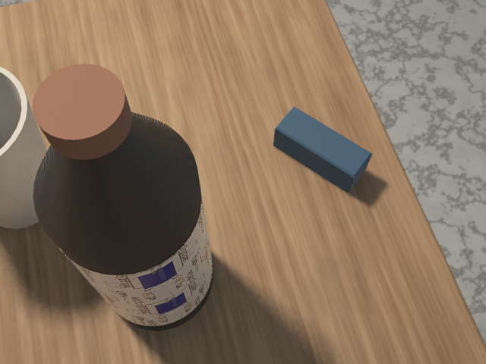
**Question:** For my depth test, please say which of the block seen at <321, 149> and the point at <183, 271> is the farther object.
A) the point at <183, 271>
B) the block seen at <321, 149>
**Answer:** B

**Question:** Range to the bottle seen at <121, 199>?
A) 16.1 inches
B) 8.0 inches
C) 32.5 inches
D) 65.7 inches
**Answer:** B

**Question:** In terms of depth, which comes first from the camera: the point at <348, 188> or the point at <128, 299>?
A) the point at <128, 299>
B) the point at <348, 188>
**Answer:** A

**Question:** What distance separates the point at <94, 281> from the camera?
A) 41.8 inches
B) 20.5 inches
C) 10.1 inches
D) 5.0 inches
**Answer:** C

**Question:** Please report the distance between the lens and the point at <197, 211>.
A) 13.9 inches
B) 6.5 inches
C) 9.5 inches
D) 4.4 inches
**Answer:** C

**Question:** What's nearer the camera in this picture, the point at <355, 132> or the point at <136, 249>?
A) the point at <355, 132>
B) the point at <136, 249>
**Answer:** B

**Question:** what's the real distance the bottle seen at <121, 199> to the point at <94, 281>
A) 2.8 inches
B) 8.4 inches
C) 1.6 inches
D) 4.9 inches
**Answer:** A

